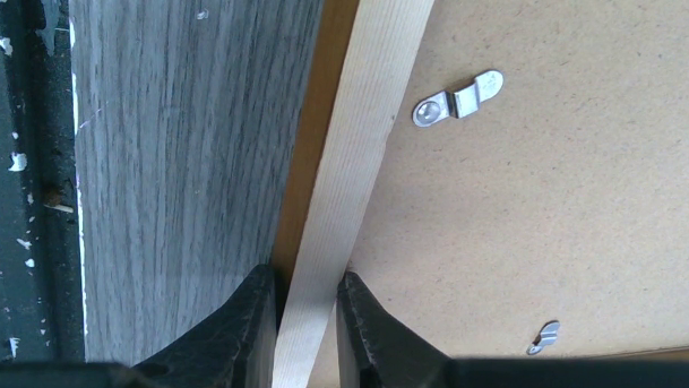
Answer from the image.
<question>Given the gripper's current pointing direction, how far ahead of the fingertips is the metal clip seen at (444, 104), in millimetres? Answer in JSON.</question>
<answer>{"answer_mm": 17}</answer>
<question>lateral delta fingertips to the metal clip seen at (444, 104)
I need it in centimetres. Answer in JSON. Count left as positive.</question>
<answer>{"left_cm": -3.4}</answer>
